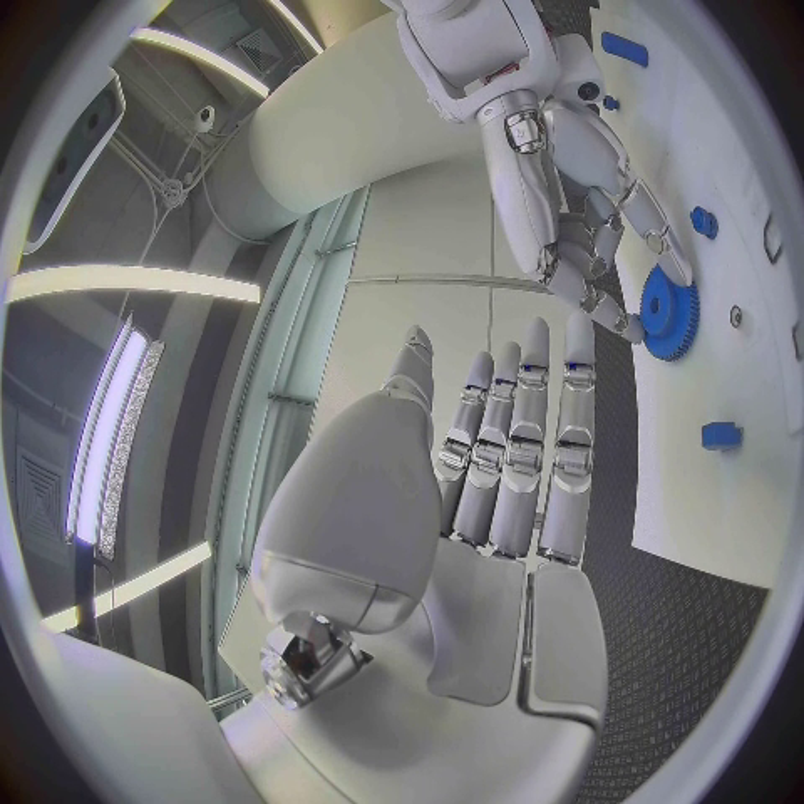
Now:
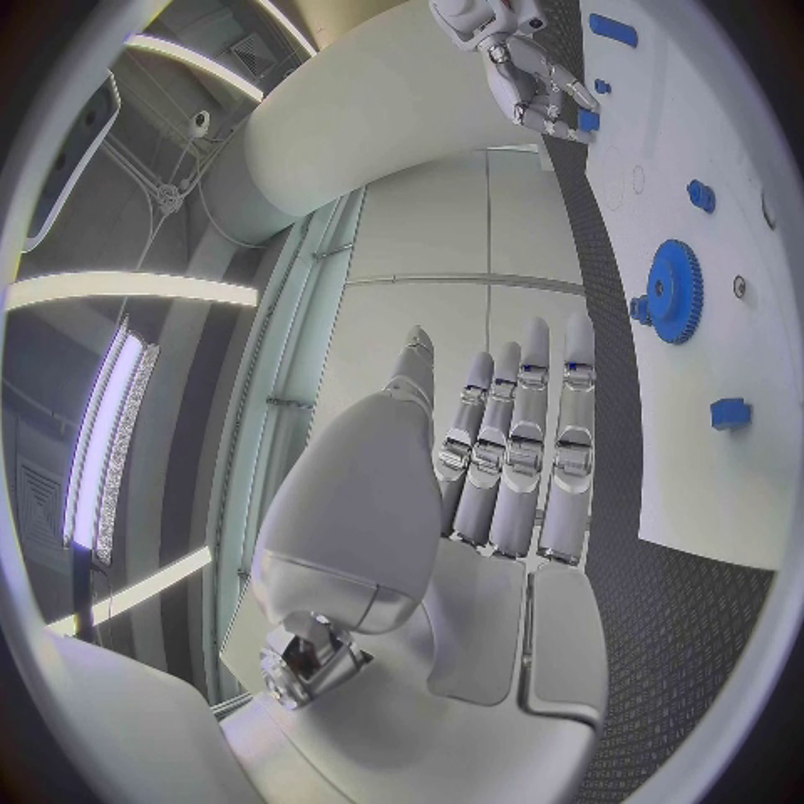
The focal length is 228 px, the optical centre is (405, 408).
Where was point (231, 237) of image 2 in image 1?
[235, 232]
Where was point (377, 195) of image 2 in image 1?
[381, 194]
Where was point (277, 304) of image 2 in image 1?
[279, 301]
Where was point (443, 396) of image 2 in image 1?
[442, 395]
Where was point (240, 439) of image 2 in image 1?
[241, 435]
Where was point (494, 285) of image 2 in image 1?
[496, 288]
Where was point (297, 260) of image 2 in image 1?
[300, 256]
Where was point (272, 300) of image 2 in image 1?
[274, 297]
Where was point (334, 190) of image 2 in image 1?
[337, 188]
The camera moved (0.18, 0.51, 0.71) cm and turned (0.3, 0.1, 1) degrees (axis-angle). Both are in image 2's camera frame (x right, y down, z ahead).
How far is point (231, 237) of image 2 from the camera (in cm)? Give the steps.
Same point in image 1: (235, 232)
Lens distortion: too large to triangulate
Depth ≈ 127.6 cm
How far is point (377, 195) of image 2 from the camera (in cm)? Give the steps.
Same point in image 1: (381, 194)
Lens distortion: too large to triangulate
Depth ≈ 131.7 cm
